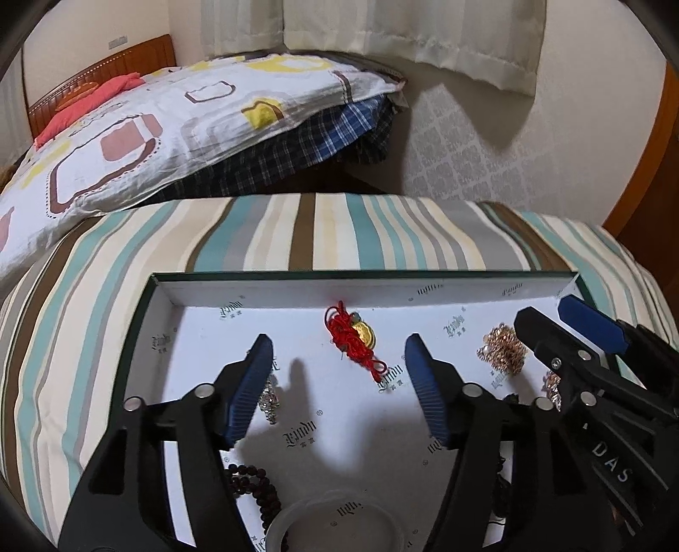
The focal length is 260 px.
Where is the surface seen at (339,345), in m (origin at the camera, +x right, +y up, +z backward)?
(0.000, -0.041, -0.148)

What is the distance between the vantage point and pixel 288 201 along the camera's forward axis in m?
0.266

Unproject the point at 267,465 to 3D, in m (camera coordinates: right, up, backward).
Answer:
(-0.037, -0.099, -0.105)

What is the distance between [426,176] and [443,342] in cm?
78.1

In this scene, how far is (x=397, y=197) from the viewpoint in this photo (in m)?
0.284

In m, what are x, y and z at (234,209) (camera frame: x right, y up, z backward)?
(-0.111, 0.068, -0.255)

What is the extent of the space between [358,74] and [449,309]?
2.217 feet

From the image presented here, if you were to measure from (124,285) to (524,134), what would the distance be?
0.830m

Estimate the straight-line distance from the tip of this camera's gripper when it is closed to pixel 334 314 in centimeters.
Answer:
3.4

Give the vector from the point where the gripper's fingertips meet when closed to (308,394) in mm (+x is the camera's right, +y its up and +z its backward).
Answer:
(-17, -31, -2)

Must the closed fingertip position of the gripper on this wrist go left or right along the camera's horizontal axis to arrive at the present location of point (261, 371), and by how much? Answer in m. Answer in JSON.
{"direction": "left", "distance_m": 0.030}

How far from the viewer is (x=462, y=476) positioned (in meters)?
0.043

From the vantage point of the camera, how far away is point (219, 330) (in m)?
0.151

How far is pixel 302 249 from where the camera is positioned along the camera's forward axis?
0.191 metres

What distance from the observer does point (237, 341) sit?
14.8cm

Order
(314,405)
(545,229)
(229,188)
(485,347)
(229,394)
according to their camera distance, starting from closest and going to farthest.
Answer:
(229,394) → (314,405) → (485,347) → (545,229) → (229,188)

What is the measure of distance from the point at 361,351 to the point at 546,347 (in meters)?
0.100

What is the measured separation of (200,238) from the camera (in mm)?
204

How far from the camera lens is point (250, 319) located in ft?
0.515

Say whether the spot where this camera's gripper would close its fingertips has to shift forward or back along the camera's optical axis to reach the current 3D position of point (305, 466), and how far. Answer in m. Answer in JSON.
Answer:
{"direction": "back", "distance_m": 0.024}

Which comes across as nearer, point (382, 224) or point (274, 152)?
point (382, 224)

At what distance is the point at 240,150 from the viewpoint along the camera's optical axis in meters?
0.425

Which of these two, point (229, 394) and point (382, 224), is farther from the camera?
point (382, 224)

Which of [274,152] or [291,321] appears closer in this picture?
[291,321]

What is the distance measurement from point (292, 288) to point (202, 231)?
0.130 m

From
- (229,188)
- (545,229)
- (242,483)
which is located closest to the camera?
(242,483)

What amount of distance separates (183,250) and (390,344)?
177mm
